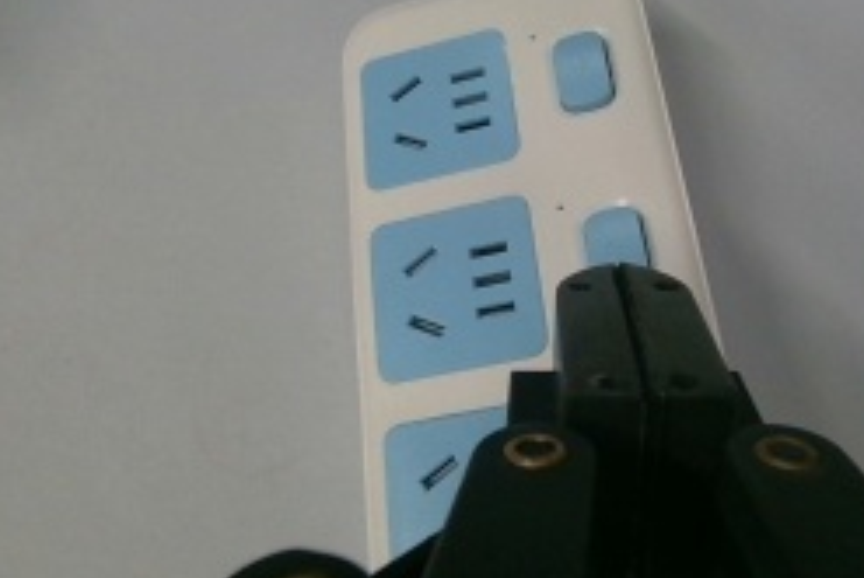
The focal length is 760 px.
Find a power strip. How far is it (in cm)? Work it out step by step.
Position in the image: (515, 176)
Opposite edges: (355, 267), (697, 245)
Apparent span = √((697 - 355)² + (267 - 245)²) = 343 px
True span ≈ 6.9 cm
Distance from the camera = focal length × true span / apparent span = 760 × 6.9 / 343 = 15.3 cm
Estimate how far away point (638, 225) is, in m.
0.146
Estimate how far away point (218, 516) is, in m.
0.177
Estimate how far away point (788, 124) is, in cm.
17.9
